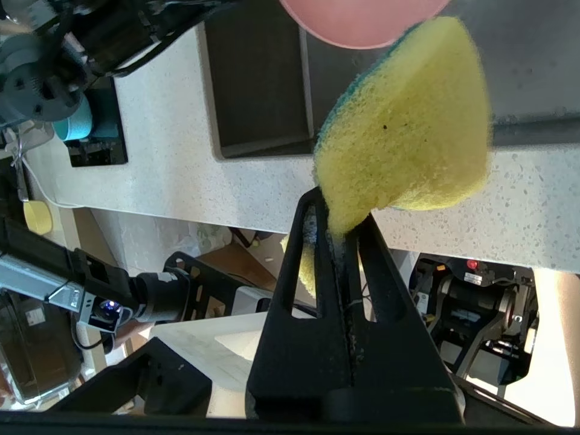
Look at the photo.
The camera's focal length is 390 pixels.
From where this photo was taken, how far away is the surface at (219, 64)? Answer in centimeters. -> The surface at (219, 64) sits about 59.4 centimeters away.
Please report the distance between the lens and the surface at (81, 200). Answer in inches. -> I'd say 40.5 inches.
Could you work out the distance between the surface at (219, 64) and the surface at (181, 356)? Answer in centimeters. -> Approximately 43.5 centimeters.
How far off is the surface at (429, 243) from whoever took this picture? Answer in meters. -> Estimated at 0.382 meters.
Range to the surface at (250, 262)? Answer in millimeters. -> Close to 1969 millimeters.
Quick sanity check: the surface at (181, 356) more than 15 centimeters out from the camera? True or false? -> True.
